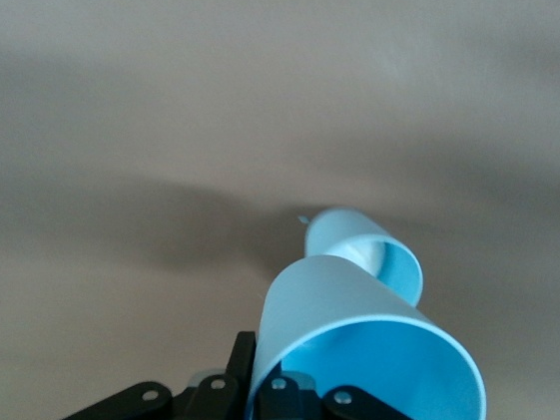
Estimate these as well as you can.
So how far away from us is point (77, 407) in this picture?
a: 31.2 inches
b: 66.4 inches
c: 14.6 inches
c: 14.6 inches

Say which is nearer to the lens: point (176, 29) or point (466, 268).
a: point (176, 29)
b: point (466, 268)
a: point (176, 29)

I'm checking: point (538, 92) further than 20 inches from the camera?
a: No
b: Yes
a: No

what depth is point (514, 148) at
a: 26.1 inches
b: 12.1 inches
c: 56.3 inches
b: 12.1 inches

